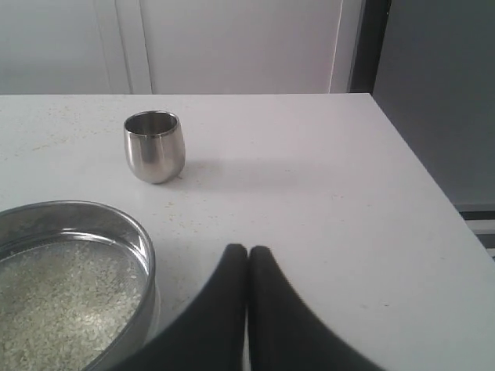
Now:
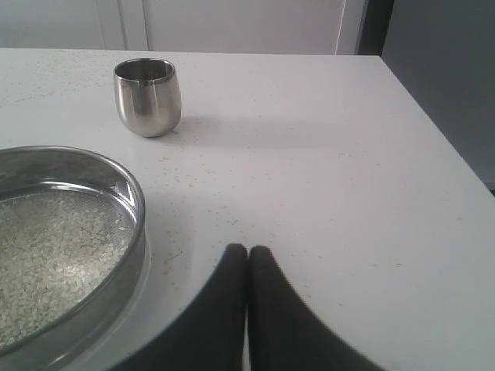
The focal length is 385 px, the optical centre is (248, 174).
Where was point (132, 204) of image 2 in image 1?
[143, 253]
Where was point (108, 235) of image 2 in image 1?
[121, 284]
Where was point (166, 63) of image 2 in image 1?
[171, 115]
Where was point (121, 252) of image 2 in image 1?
[134, 300]
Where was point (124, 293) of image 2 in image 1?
[138, 342]
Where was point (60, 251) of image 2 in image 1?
[78, 300]
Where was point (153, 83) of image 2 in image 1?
[160, 136]
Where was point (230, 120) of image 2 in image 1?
[231, 163]
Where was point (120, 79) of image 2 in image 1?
[129, 132]
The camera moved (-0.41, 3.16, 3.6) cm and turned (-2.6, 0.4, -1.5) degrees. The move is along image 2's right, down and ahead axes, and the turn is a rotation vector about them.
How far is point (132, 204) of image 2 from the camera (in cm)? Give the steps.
In image 1: (143, 253)
Lens distortion: small
Corrected for the turn = (143, 253) rotated by (2.6, -0.4, 1.5) degrees = (139, 232)
Shift in y = 232 − 204 = 28 px
Pixels from centre = 232 − 174 = 58 px
Depth = (focal length × move down − pixels from centre × move ahead) / shift = (385 × 3.16 − 58 × 3.6) / 28 = (1216.6 − 208.8) / 28 = 1007.8 / 28 = 36.0 cm
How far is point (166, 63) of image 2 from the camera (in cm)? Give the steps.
In image 1: (171, 115)
Lens distortion: small
Corrected for the turn = (171, 115) rotated by (2.6, -0.4, 1.5) degrees = (169, 95)
Shift in y = 95 − 63 = 32 px
Pixels from centre = 95 − 174 = -79 px
Depth = (focal length × move down − pixels from centre × move ahead) / shift = (385 × 3.16 − (-79) × 3.6) / 32 = (1216.6 − (-284.4)) / 32 = 1501 / 32 = 46.9 cm
